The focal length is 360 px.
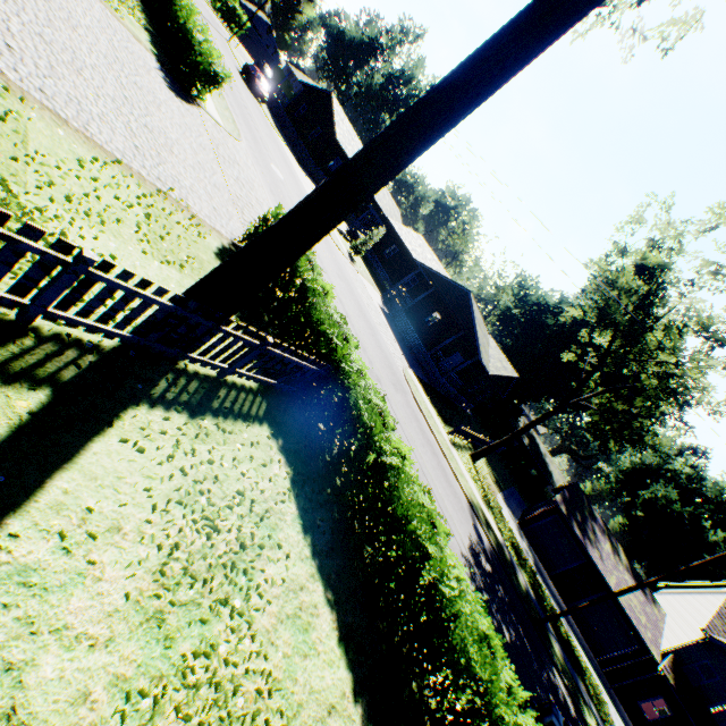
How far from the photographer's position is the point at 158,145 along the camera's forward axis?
33.7 feet

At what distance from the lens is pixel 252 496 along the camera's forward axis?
5918 millimetres

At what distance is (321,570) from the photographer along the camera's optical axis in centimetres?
636

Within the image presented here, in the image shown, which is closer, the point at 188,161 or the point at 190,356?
the point at 190,356

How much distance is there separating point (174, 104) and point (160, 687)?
16.9 metres

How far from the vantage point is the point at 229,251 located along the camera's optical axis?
10477 millimetres

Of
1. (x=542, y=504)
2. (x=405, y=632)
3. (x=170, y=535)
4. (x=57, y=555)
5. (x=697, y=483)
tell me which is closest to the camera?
(x=57, y=555)

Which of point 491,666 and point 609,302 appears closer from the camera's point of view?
point 491,666

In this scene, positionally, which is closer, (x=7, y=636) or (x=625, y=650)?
(x=7, y=636)

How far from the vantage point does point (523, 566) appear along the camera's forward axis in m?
21.1

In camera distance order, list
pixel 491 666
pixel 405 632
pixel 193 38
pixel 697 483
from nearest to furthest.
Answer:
pixel 491 666
pixel 405 632
pixel 193 38
pixel 697 483

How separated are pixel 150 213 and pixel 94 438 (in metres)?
5.65

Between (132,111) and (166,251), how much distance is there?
563cm

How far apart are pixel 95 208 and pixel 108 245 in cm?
90

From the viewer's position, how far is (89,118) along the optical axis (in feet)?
26.2

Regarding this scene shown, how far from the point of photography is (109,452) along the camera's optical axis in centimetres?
433

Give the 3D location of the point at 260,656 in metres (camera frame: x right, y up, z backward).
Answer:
(-1.28, -3.66, -4.53)

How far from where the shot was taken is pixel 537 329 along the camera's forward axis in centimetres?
4641

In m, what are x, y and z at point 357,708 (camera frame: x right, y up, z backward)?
(-0.08, -5.12, -5.38)

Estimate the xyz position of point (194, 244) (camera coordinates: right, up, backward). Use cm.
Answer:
(-414, 291, -891)

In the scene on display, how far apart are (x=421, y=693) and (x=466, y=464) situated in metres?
18.8

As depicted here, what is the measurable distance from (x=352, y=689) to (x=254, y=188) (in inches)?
685

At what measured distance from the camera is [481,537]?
55.9ft
